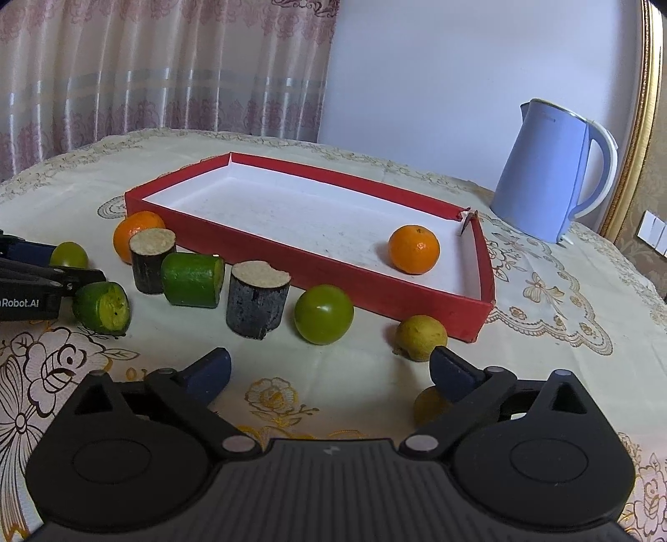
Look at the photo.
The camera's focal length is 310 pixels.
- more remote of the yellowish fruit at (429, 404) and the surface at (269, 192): The surface at (269, 192)
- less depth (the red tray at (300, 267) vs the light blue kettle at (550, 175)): The red tray
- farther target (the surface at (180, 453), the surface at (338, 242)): The surface at (338, 242)
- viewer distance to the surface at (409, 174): 57.8 centimeters
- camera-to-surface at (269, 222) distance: 29.4 centimeters
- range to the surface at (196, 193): 33.1 centimeters
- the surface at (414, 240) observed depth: 24.6 centimeters
